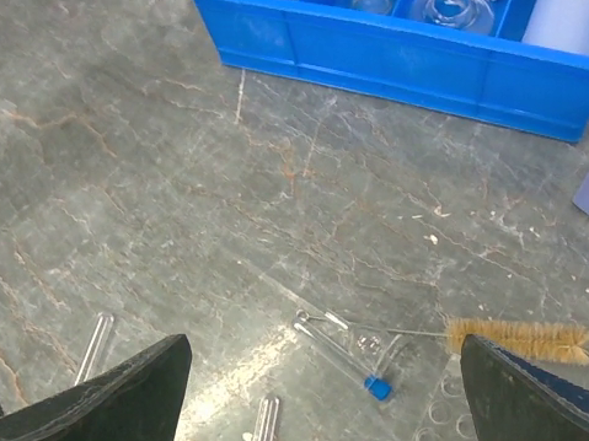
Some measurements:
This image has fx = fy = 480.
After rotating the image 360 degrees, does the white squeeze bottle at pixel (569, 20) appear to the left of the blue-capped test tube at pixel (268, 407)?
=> no
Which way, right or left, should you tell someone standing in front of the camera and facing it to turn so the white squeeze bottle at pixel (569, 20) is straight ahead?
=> left
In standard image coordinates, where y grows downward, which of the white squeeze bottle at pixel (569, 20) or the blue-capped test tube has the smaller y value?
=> the white squeeze bottle
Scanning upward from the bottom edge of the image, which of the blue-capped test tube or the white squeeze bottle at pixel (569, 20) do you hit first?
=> the blue-capped test tube
